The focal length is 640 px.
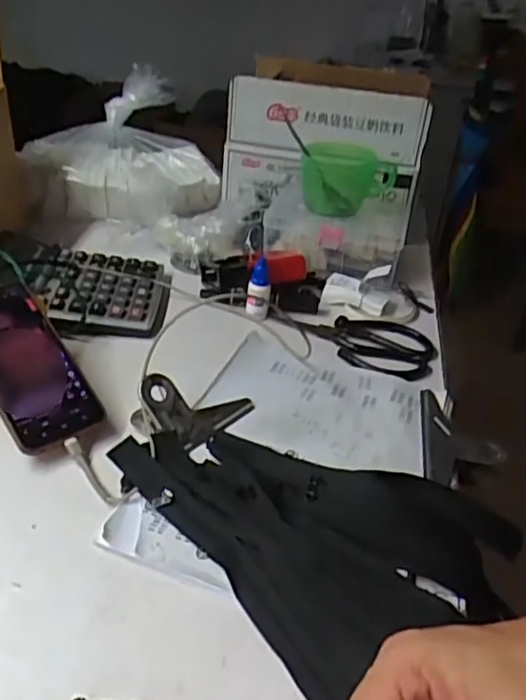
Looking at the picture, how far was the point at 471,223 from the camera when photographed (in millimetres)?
2149

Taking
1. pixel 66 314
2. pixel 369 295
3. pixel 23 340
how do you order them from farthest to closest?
pixel 369 295, pixel 66 314, pixel 23 340

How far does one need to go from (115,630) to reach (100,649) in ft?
0.05

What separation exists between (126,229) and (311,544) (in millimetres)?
552

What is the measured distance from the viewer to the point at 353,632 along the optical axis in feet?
1.27

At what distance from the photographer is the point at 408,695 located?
0.26m

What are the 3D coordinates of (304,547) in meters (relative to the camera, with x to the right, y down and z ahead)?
(0.028, 0.134, 0.427)

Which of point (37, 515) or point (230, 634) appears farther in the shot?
point (37, 515)

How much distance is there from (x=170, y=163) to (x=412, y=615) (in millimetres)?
721

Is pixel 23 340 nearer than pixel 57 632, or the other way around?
pixel 57 632

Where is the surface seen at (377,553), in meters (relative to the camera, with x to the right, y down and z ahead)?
(0.080, 0.142, 0.441)

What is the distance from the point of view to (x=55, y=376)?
540mm

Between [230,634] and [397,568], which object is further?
[397,568]

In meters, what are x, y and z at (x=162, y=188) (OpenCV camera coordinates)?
(-0.134, -0.215, 0.851)

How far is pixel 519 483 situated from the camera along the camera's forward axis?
60.73 inches

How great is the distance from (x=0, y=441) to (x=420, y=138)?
0.65 meters

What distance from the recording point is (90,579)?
42.1cm

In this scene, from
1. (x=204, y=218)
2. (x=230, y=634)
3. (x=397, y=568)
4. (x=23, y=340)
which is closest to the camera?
(x=230, y=634)

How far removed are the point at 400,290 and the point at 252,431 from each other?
0.34 meters

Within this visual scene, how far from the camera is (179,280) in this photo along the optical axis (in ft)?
2.72

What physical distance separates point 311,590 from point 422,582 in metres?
0.08

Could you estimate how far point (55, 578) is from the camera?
41.9 cm

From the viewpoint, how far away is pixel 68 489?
0.49 metres
